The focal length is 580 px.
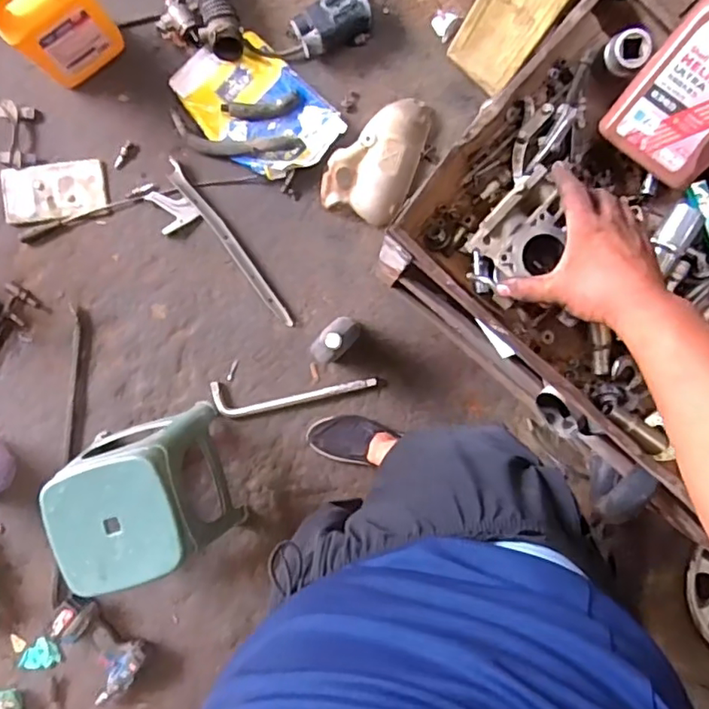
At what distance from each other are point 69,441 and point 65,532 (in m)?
0.366

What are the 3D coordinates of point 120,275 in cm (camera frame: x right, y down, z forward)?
(-56.0, -18.8, 139.8)

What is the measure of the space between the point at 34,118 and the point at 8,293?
41.6 cm

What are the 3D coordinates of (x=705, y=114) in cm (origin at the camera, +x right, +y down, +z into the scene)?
(34.6, -23.6, 57.5)

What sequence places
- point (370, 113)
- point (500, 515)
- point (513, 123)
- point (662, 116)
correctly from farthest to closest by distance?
point (370, 113), point (513, 123), point (662, 116), point (500, 515)

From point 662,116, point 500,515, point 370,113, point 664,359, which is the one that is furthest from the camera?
point 370,113

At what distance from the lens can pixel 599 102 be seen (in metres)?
0.647

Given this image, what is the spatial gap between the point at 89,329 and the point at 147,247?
240 mm

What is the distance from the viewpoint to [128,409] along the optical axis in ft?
4.683

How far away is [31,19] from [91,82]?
22.3cm

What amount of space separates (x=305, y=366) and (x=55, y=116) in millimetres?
828

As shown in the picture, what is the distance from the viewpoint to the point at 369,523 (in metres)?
0.548

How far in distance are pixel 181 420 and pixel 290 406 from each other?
0.867 feet

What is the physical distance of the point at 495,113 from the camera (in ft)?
2.008

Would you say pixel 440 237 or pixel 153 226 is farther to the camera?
pixel 153 226

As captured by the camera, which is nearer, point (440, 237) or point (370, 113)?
point (440, 237)

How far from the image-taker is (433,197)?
64.7 cm

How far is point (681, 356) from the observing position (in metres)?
0.434

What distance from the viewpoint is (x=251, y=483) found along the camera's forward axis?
141.5 cm

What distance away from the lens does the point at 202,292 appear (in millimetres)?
1405

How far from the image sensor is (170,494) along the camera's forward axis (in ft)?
3.548

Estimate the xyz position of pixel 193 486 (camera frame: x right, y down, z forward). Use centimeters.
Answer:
(-38.9, 31.8, 140.6)
